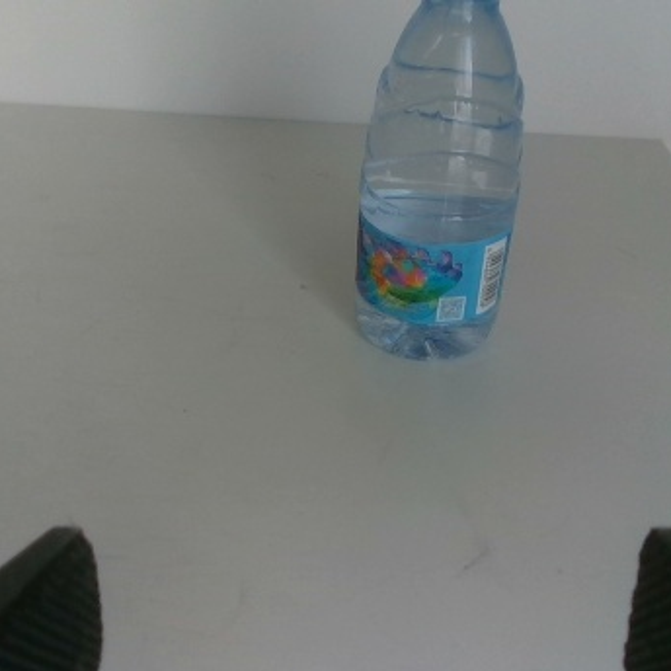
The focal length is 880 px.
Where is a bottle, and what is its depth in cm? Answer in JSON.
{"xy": [437, 188], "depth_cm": 34.4}
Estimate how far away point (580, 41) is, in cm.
56.8
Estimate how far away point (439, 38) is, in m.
0.319
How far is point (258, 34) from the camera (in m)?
0.585
